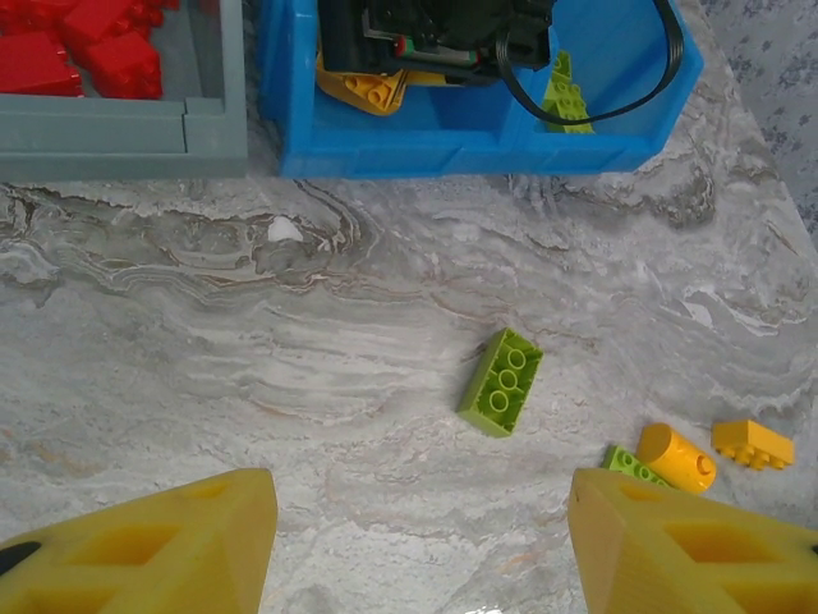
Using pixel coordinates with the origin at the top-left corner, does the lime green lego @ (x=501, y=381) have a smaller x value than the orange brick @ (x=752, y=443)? Yes.
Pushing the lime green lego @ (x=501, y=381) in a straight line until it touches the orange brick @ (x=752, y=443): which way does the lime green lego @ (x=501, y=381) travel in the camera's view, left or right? Right.
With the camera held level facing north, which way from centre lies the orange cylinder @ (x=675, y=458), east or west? East.
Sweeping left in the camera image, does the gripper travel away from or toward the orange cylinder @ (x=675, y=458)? Away from.
